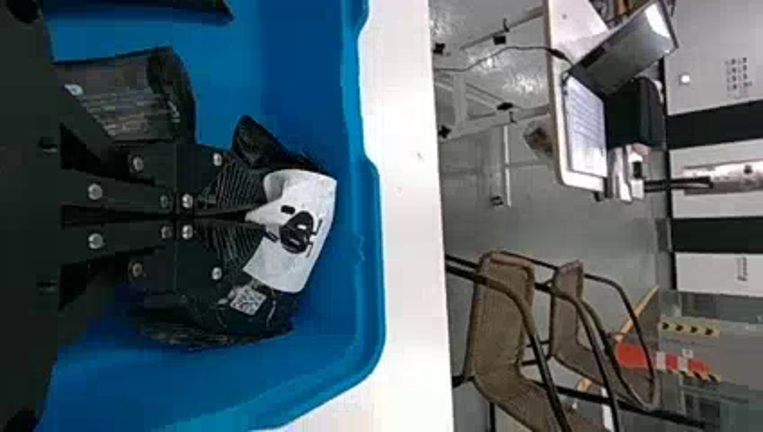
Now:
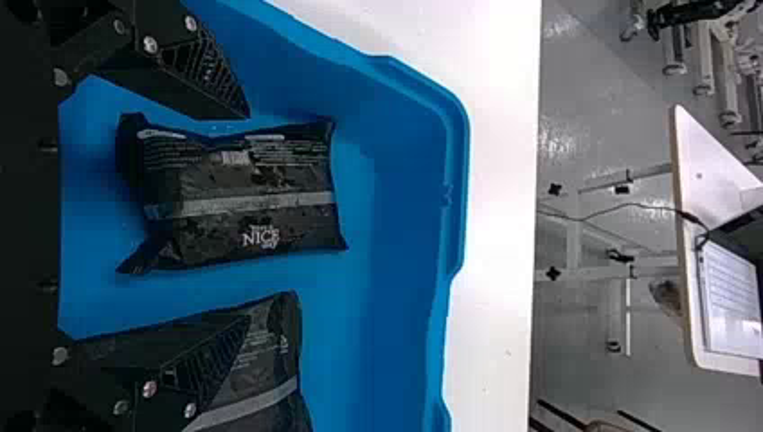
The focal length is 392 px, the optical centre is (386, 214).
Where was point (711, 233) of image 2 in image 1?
[574, 68]
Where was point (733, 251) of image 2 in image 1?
[588, 87]
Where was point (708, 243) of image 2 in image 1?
[570, 78]
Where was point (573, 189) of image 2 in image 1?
[455, 48]
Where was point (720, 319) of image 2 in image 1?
[579, 144]
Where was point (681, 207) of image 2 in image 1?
[550, 46]
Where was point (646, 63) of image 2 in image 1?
out of view
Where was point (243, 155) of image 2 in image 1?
out of view
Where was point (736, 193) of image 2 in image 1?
[591, 37]
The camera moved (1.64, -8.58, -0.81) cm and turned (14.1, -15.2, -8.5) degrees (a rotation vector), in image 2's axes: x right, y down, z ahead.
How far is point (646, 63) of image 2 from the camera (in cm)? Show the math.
Match in image 1: out of view, so can't triangulate
Depth by eye ≈ 268.8 cm
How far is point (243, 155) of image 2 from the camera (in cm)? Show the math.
Match in image 1: out of view, so can't triangulate
Depth by eye ≈ 21.8 cm
